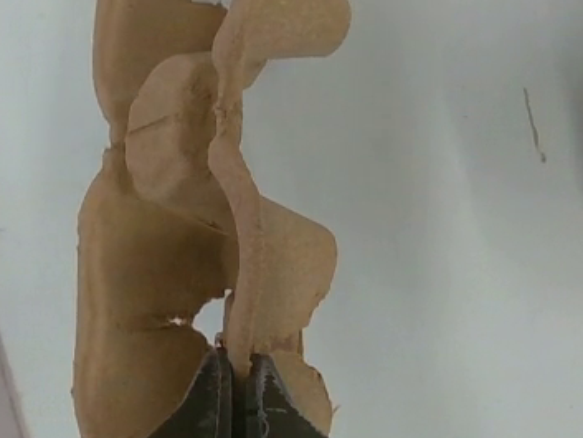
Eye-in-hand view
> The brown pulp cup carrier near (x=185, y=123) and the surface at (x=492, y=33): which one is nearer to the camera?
brown pulp cup carrier near (x=185, y=123)
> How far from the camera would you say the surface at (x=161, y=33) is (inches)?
6.7
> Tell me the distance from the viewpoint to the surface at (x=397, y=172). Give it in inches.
9.6
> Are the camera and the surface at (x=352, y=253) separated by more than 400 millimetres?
nope
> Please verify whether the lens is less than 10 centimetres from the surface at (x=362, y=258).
nope
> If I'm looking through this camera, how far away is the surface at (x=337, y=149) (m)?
0.249
